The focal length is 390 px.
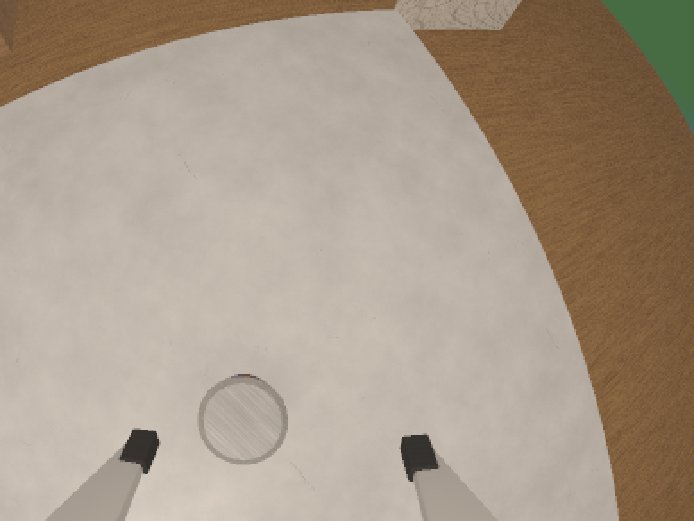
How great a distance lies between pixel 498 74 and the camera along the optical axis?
1.868 metres

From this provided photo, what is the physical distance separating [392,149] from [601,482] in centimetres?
53.0

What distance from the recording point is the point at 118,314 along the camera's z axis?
31.3 centimetres

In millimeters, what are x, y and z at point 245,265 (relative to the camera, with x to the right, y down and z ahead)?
(-96, 5, 357)

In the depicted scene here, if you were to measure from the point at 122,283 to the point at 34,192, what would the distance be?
0.160 m

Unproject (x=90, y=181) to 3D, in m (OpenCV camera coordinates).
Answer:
(-0.269, -0.087, 0.338)

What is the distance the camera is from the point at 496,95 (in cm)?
180.0

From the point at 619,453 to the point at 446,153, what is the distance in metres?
1.919

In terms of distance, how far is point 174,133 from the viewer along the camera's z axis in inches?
14.84

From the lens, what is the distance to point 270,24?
1.498 feet

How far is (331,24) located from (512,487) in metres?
0.641

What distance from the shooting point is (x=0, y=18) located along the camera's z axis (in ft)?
3.513

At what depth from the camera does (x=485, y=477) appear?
35.7 cm

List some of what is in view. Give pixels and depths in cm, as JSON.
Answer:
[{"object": "can", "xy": [242, 419], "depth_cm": 19.8}]

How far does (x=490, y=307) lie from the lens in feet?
1.355
